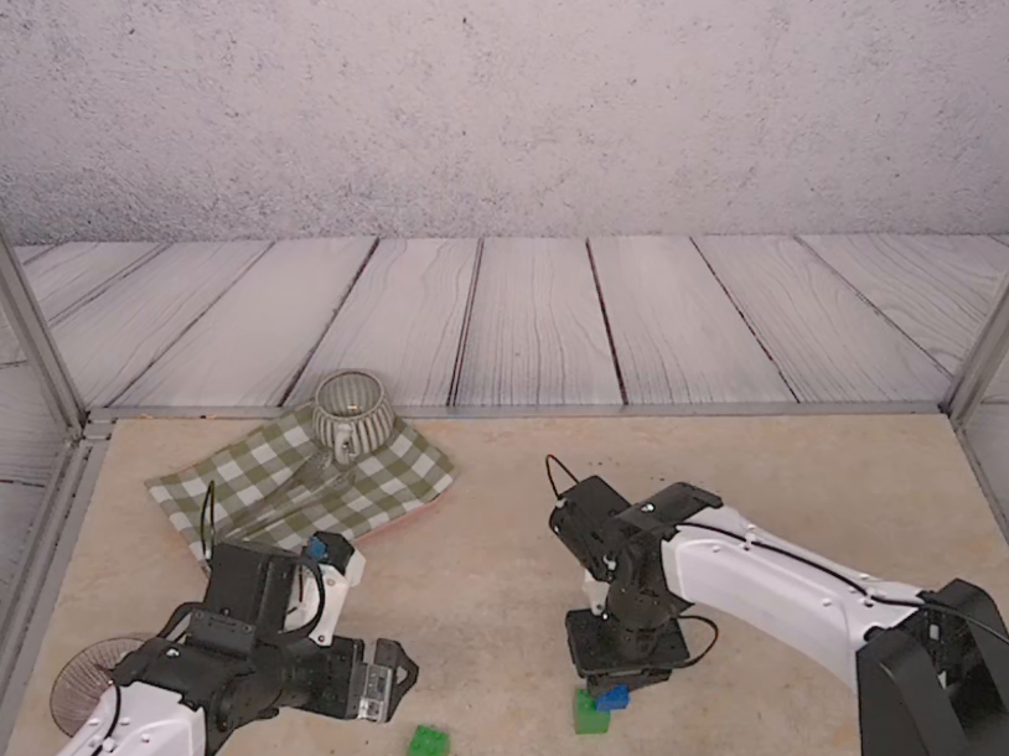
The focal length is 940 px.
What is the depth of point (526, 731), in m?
0.944
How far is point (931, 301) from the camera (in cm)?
115.6
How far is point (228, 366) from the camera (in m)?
1.226
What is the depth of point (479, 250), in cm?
109.7
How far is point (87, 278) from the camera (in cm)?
111.6
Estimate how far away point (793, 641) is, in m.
0.599
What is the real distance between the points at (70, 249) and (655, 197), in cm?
67.2
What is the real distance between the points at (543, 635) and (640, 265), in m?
0.452
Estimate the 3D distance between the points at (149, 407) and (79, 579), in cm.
28.8
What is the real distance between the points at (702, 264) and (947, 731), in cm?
71.4
